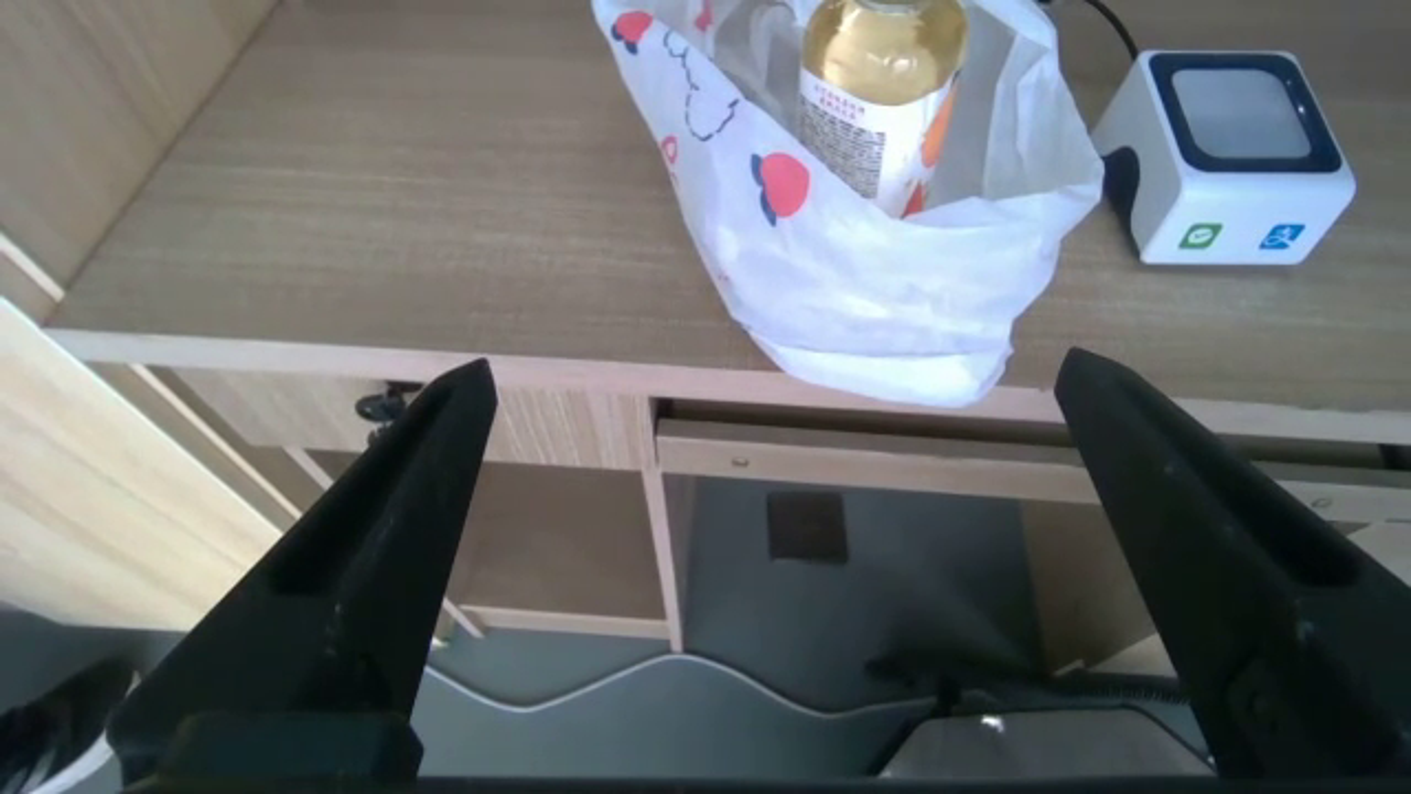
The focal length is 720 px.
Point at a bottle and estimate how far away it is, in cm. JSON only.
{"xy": [885, 45], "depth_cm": 27.9}
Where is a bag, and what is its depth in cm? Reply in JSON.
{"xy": [878, 301], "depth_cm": 30.6}
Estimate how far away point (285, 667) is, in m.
0.07
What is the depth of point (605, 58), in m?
0.51
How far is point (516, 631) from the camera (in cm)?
99.4
